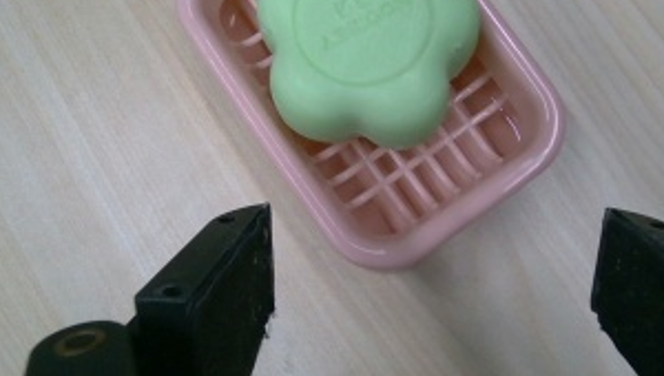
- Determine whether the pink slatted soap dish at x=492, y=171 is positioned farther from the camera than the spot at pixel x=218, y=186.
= no
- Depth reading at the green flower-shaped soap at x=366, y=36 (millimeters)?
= 132
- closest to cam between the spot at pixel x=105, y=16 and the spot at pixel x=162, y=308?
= spot at pixel x=162, y=308
